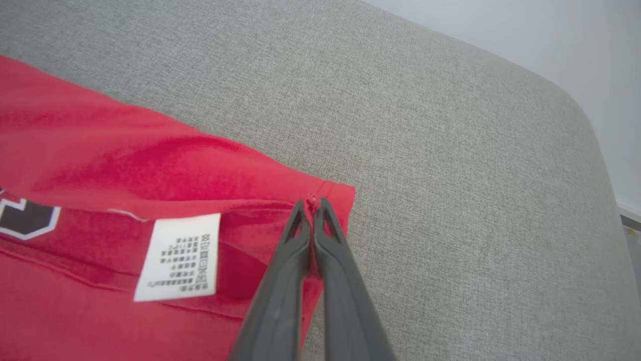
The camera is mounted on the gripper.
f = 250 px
> Which of the spot at pixel (x=280, y=76) or the spot at pixel (x=179, y=117) is the shorter distance from the camera?
the spot at pixel (x=179, y=117)
> Which is closer to where the photo was taken from, the spot at pixel (x=574, y=112) or the spot at pixel (x=425, y=104)?
the spot at pixel (x=425, y=104)
> does the spot at pixel (x=532, y=342) sit further than 10 in away from the lens
Return a boolean.
false
> At what distance from the camera does the spot at pixel (x=441, y=330) appear? Use inches.
5.6 in
> Distance of the spot at pixel (x=532, y=342) relative to the spot at pixel (x=574, y=112)? Use inches.
11.2 in
> If you stretched a string from the spot at pixel (x=280, y=76) straight to the spot at pixel (x=441, y=330), how long would it be? Use inches.
8.0 in
> please estimate depth for the spot at pixel (x=384, y=284)
Use inches.
5.7 in
> how far is it the spot at pixel (x=384, y=284) to the spot at pixel (x=425, y=104)
Use inches.
6.1 in
